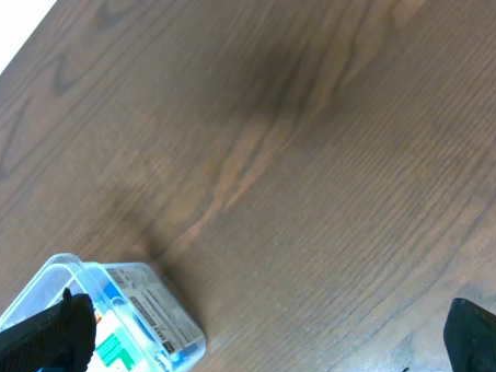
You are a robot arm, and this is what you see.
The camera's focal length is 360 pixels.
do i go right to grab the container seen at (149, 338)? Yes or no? No.
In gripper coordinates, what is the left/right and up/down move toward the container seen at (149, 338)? Left: 3.7 inches and down: 5.6 inches.
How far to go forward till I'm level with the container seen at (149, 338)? 5.1 inches.
